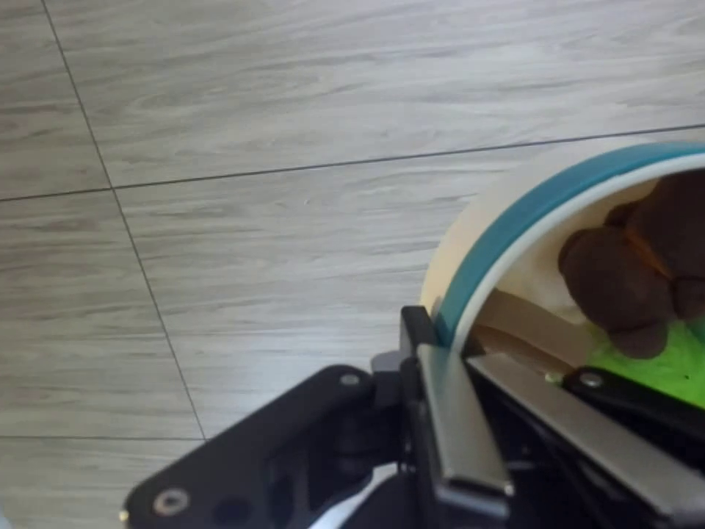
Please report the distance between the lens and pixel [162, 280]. Roughly 166.2 centimetres.
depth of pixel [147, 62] Roughly 136.0 centimetres.
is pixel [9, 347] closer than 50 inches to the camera Nope.
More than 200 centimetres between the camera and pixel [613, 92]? Nope.
